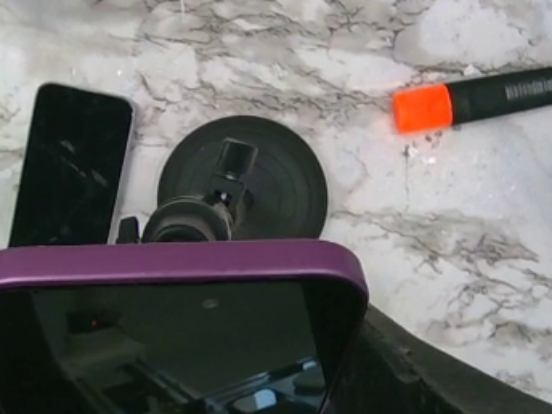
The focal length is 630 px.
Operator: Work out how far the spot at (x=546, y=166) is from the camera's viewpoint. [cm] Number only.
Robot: 43.3
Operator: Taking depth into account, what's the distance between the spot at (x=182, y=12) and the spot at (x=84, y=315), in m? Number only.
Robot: 0.354
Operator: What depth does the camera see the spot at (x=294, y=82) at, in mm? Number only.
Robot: 426
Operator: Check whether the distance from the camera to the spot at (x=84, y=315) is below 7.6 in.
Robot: yes
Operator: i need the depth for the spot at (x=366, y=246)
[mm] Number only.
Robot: 432
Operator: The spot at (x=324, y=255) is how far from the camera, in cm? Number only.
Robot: 10.5
